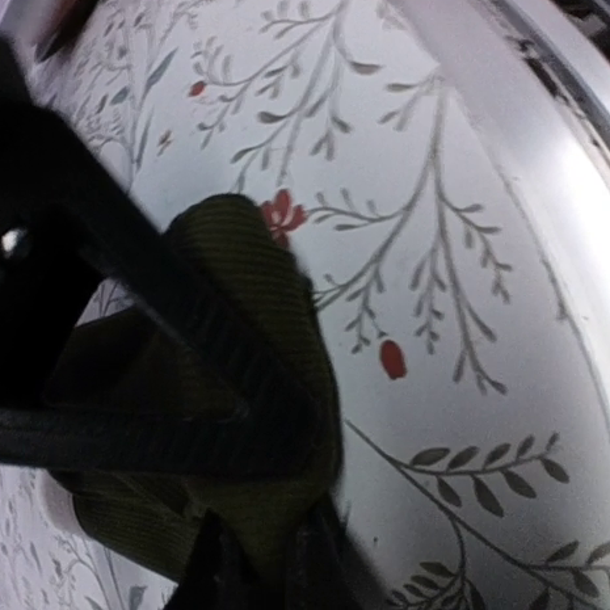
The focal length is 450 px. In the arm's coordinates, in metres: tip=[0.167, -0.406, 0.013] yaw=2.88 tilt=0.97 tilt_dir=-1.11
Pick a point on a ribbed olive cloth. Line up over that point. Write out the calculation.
Ribbed olive cloth: pixel (144, 517)
Spot straight below the gripper: (292, 506)
Gap right in the picture ≈ -0.054 m
Gap up in the picture ≈ -0.014 m
Picture right, in the arm's axes = (cos(yaw), sin(yaw)) = (cos(2.88), sin(2.88)) = (-0.966, 0.259)
Picture up, in the arm's axes = (-sin(yaw), cos(yaw)) = (-0.259, -0.966)
Move = gap right · picture right + gap up · picture up = -0.054 · (-0.966, 0.259) + (-0.014) · (-0.259, -0.966) = (0.056, 0.000) m
New position = tip + move = (0.167, -0.406) + (0.056, 0.000) = (0.223, -0.406) m
Length of the move = √(0.056² + 0.000²) = 0.056 m
Already lined up (within 0.02 m)? 0.056 ≥ 0.02, so no
